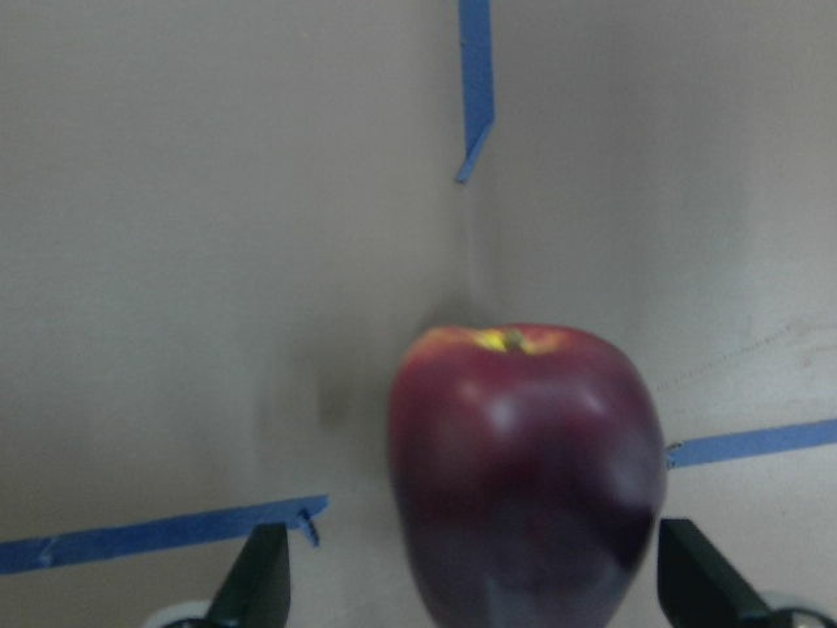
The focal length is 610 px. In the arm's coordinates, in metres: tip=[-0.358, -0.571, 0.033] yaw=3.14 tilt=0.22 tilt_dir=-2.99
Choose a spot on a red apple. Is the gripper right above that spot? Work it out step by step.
Red apple: pixel (527, 457)
Going straight down, the gripper lands at: (458, 518)
Error right in the image ≈ 0.019 m
Error up in the image ≈ 0.017 m
Image right, in the arm's axes = (cos(yaw), sin(yaw)) = (cos(3.14), sin(3.14)) = (-1.000, 0.002)
Image up, in the arm's axes = (-sin(yaw), cos(yaw)) = (-0.002, -1.000)
Move = error right × image right + error up × image up = 0.019 × (-1.000, 0.002) + 0.017 × (-0.002, -1.000) = (-0.019, -0.017) m
Goal = tip + move = (-0.358, -0.571) + (-0.019, -0.017) = (-0.377, -0.588) m
Distance to move = √((-0.019)² + (-0.017)²) = 0.025 m
Lined up (within 0.02 m)? 0.025 ≥ 0.02, so no
